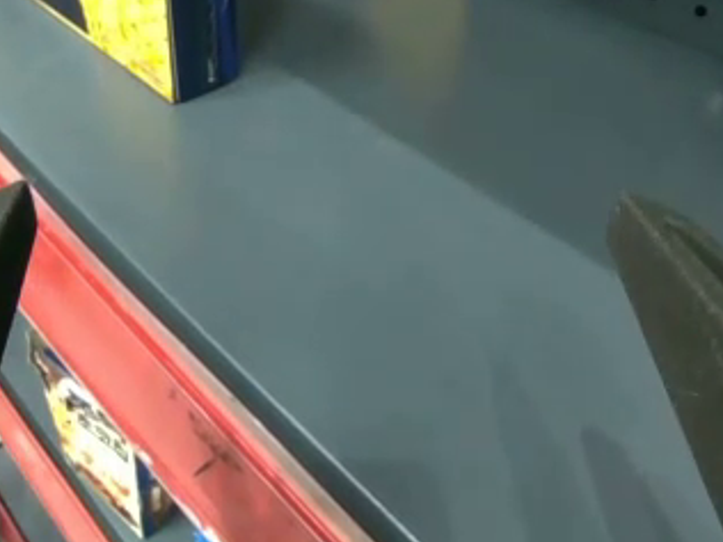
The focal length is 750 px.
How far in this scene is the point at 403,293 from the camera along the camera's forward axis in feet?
0.89

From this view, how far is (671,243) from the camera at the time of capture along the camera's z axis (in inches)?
4.41

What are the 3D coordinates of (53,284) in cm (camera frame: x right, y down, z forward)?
(-12.6, 0.5, 29.6)

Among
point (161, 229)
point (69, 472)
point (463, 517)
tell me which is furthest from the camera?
point (69, 472)

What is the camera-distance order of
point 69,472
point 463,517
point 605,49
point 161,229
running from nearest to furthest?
point 463,517 → point 161,229 → point 605,49 → point 69,472

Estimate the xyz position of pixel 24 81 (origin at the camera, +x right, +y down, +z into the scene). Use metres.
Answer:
(-0.161, -0.091, 0.338)

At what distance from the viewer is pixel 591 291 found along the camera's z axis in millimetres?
279

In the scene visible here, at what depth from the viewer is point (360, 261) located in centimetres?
28.0

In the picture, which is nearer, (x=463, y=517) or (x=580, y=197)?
(x=463, y=517)

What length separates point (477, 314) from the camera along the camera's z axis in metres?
0.27

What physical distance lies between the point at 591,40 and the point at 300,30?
148mm

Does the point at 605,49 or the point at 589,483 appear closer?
the point at 589,483

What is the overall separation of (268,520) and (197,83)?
0.637 ft

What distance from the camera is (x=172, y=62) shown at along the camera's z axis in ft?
1.04

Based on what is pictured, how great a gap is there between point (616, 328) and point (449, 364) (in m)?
0.06

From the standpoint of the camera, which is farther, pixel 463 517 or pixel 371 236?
pixel 371 236

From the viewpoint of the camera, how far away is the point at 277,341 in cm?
25.3

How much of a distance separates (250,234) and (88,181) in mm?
73

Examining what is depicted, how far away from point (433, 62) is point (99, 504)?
45.5 centimetres

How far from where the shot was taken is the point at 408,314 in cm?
26.6

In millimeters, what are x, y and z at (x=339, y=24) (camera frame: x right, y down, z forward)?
(-12, -130, 388)

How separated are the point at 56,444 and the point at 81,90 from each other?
1.314 ft

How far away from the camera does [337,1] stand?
1.327 feet
